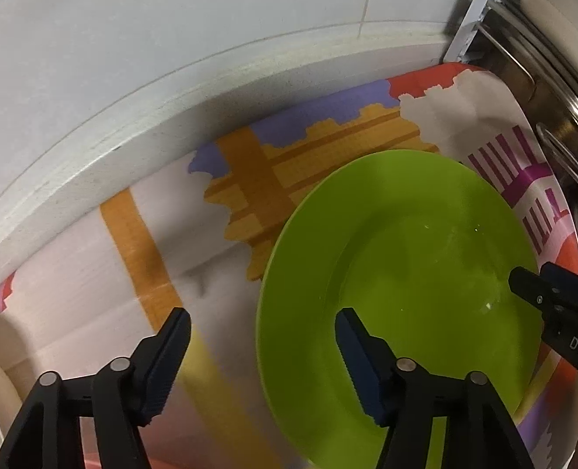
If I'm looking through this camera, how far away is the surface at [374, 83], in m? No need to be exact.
0.19 m
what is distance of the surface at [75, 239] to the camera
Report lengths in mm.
135 mm
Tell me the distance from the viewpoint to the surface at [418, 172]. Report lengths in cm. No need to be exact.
16 cm
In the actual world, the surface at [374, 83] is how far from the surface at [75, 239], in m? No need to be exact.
0.26 m
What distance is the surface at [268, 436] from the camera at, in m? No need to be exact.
0.12 m
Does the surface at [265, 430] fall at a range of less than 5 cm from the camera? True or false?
false
